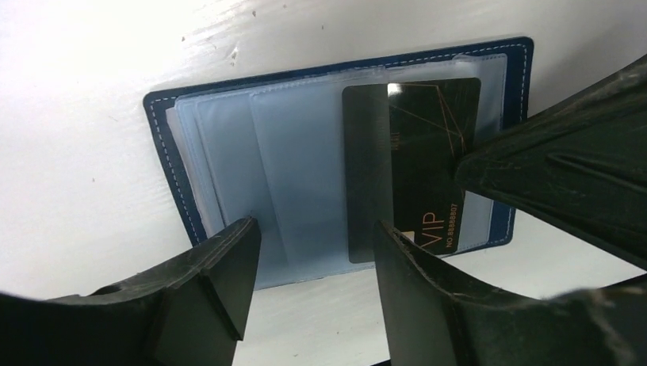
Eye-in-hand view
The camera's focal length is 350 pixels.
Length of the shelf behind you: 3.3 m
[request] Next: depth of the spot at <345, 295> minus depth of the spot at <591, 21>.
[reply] 44 mm
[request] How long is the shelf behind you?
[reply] The shelf behind me is 3.3 m long.
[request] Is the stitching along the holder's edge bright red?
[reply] No, it's pale.
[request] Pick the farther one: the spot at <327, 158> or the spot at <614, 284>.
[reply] the spot at <614, 284>
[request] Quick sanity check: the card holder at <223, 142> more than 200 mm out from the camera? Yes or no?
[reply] no
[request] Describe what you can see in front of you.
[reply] An open holder with a stitched border and clear plastic sleeves lies on a pale, scuffed surface. A dark card with metallic-looking print is partly inside one of the sleeves. Black gripper parts reach in from the bottom and the right.
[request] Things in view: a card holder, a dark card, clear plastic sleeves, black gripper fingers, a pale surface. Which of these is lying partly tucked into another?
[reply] Card
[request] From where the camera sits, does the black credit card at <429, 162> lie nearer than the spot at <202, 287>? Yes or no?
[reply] no
